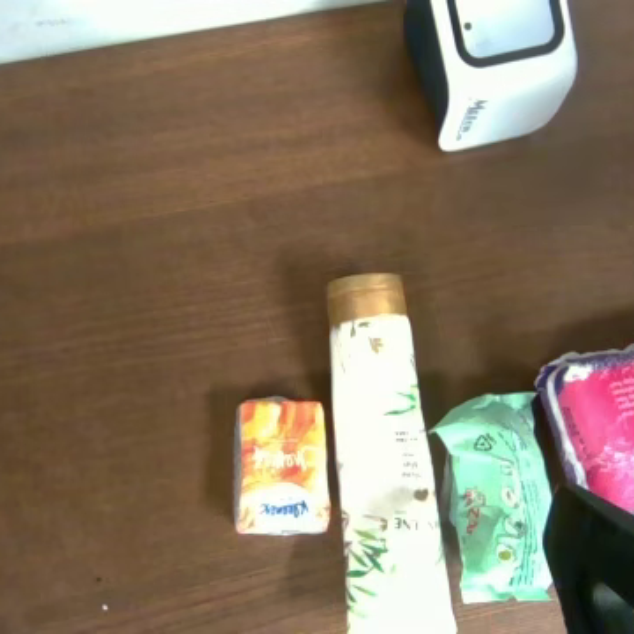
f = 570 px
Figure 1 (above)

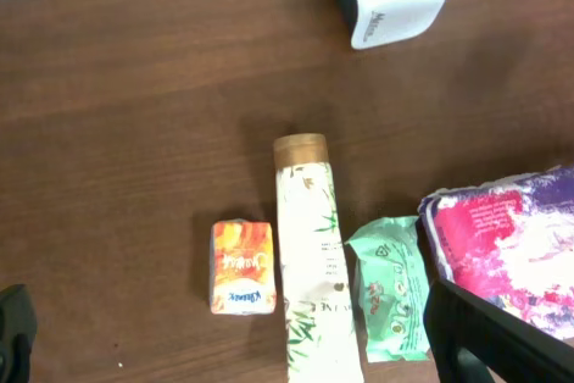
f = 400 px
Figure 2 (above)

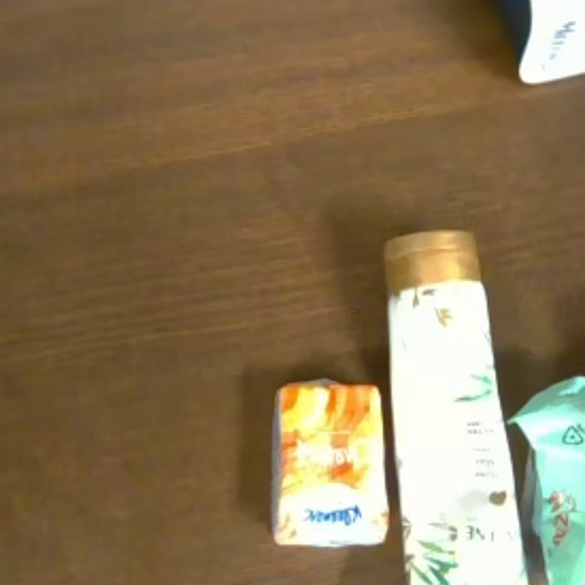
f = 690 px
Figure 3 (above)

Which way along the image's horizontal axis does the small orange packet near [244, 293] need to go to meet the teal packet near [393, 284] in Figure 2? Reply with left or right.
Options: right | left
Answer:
right
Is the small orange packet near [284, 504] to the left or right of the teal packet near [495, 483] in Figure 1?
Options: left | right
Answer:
left
